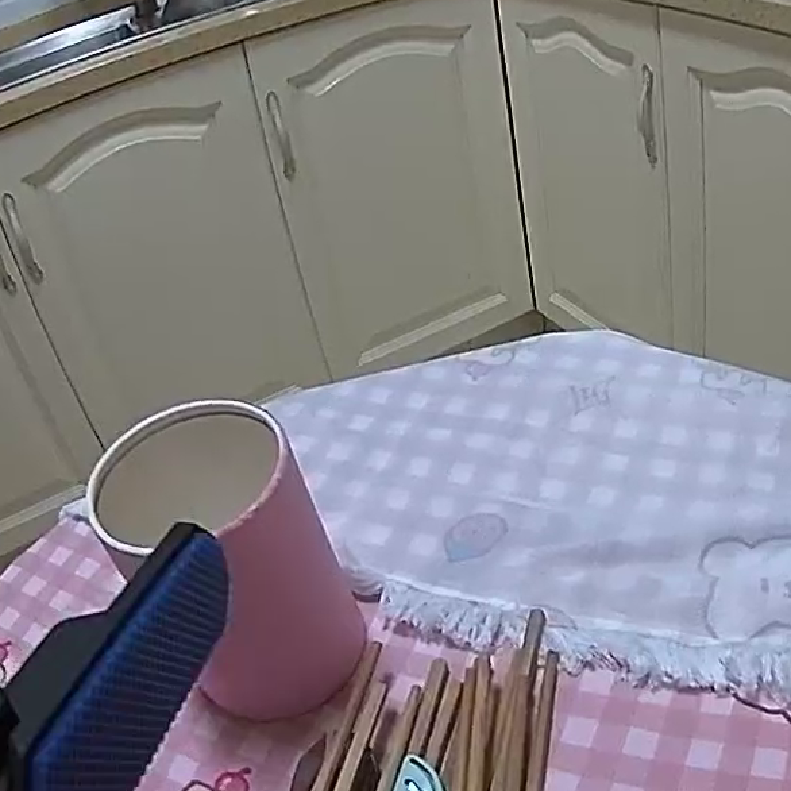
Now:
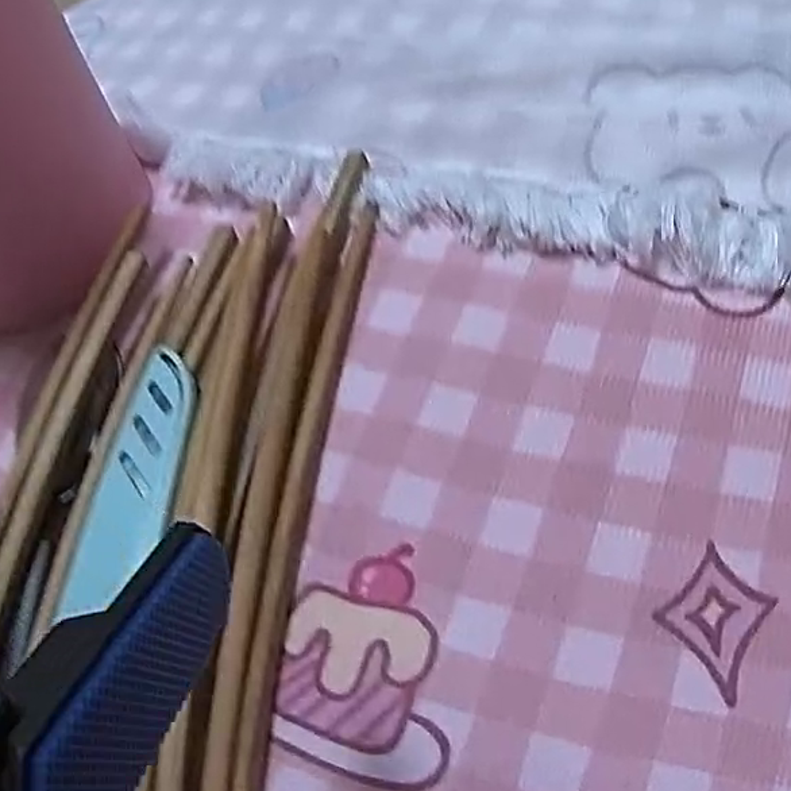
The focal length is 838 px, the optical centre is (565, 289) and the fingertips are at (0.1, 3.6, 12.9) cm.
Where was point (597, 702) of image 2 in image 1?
out of view
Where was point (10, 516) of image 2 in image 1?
out of view
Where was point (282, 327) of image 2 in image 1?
[501, 742]
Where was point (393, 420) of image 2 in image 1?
out of view
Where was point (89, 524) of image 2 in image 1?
out of view
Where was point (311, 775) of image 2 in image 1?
out of view
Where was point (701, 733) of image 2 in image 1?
out of view
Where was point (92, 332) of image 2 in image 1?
[354, 741]
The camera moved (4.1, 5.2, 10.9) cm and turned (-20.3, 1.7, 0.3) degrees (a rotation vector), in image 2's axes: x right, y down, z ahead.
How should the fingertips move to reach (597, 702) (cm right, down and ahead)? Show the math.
Match in image 1: out of view, so can't triangulate
Depth by eye ≈ 15.3 cm
Right of the camera ≈ 0.6 cm
Down from the camera ≈ 8.3 cm
Offset = (right, down, depth) - fingertips = (0.6, 8.3, 15.3) - (0.1, 3.6, 12.9) = (0.5, 4.7, 2.4) cm
Would the fingertips close on that exact spot? no
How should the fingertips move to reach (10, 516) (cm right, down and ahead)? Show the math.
Match in image 1: out of view, so can't triangulate
Depth by eye ≈ 17.2 cm
Right of the camera ≈ -14.1 cm
Down from the camera ≈ 5.8 cm
Offset = (right, down, depth) - fingertips = (-14.1, 5.8, 17.2) - (0.1, 3.6, 12.9) = (-14.2, 2.2, 4.3) cm
Would the fingertips close on that exact spot? no
